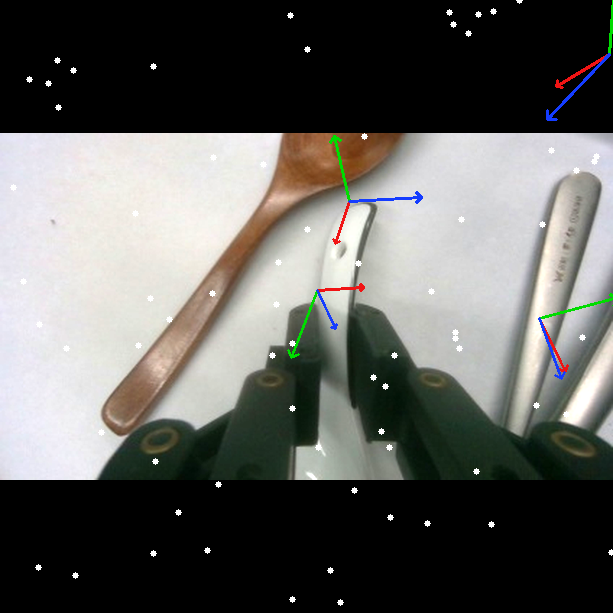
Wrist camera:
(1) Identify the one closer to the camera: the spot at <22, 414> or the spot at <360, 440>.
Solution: The spot at <360, 440> is closer.
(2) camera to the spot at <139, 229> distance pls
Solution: Looks like 13.4 centimeters.
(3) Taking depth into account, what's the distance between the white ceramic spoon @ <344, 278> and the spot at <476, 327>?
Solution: About 5.2 centimeters apart.
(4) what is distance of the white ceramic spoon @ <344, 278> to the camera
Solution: Maybe 9.5 centimeters.
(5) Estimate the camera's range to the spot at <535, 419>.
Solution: I'd estimate 9.9 centimeters.
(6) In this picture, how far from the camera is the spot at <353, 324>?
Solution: 8.6 centimeters from the camera.
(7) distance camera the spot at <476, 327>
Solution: Close to 10.8 centimeters.
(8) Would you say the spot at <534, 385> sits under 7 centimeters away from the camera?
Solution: No.
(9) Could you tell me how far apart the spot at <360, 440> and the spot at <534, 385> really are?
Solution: Straight line: 6.3 centimeters.
